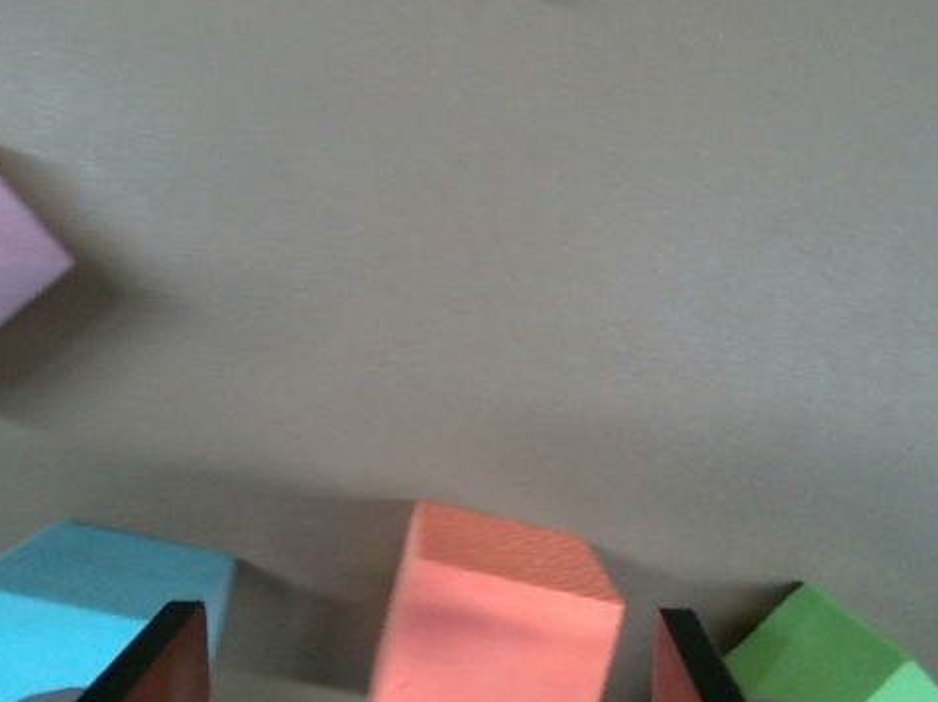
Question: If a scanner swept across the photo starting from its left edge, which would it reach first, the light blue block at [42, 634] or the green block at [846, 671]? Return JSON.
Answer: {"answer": "the light blue block"}

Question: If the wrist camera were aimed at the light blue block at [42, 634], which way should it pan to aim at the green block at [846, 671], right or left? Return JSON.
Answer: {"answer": "right"}

